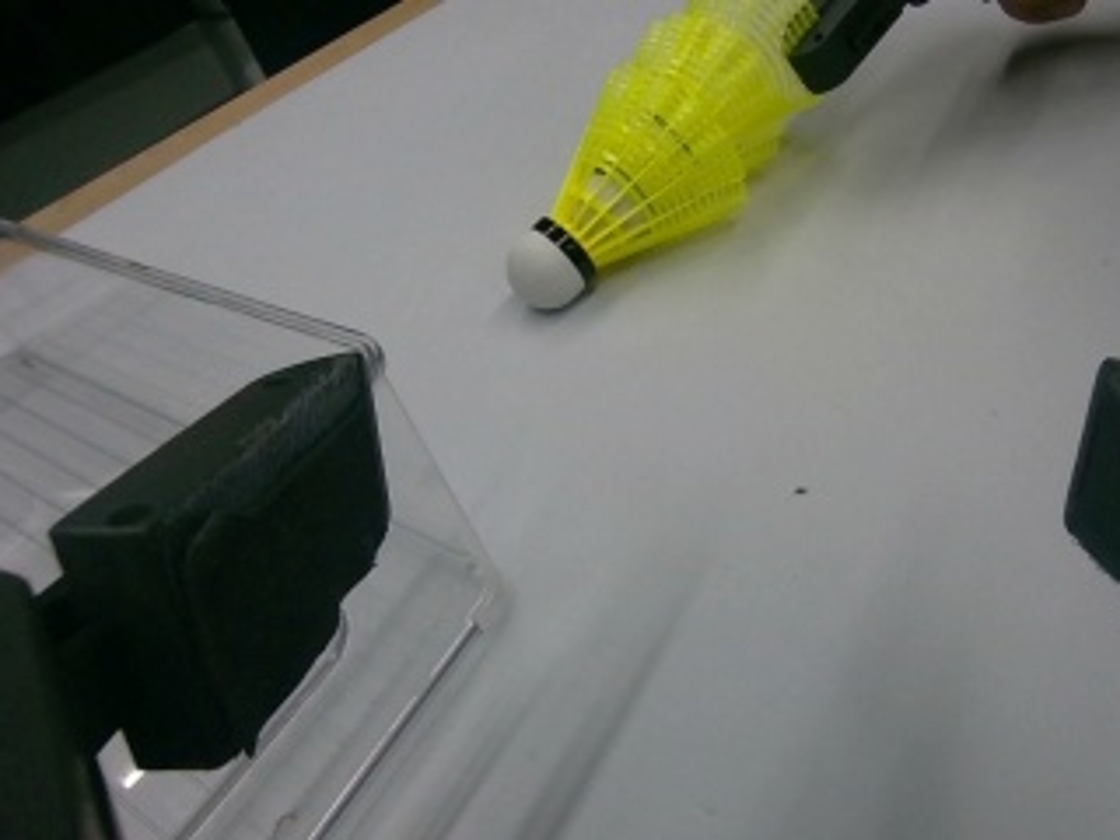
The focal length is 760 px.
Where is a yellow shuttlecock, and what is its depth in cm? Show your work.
Location: (698, 103)
Endpoints: (598, 104), (740, 202)
Size in pixels = sqrt((740 - 598)^2 + (202 - 104)^2) = 173 px
Physical size ≈ 5.8 cm
Depth = focal length * physical size / size in pixels = 760 * 5.8 / 173 = 25.5 cm
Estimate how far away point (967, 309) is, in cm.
23.1
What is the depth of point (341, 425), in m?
0.085
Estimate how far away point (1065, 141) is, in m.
0.285
